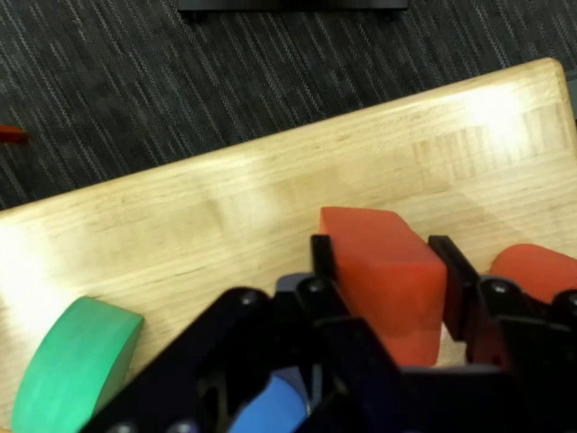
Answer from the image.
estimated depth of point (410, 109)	236 millimeters
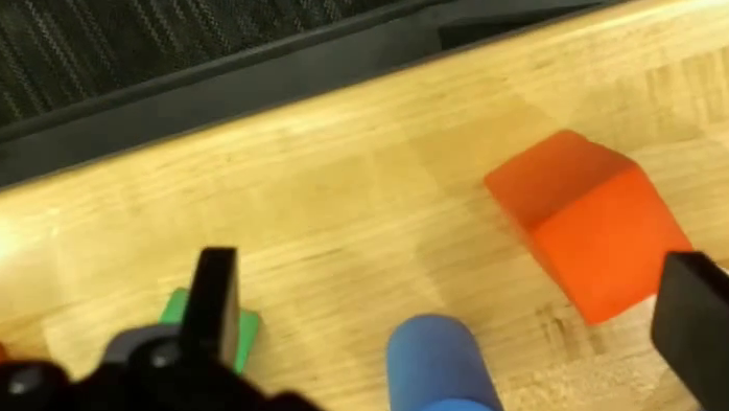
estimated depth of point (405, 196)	301 millimeters
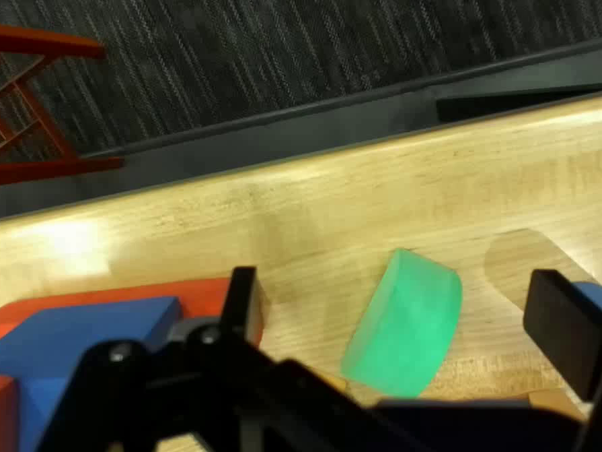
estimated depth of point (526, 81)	1128 millimeters
